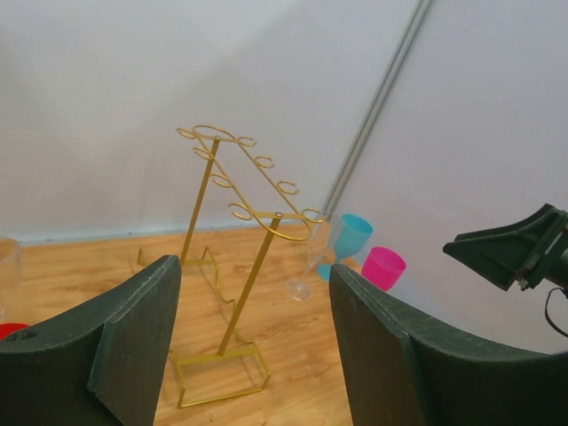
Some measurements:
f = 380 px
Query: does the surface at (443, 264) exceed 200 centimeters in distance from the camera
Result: no
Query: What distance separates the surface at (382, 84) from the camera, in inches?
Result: around 41.6 inches
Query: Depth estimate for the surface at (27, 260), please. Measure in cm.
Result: around 70.4 centimeters
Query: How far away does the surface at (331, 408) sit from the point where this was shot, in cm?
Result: around 67.3 centimeters
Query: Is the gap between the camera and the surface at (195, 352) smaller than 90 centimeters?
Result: yes
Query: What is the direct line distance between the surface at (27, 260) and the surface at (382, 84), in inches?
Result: around 37.4 inches
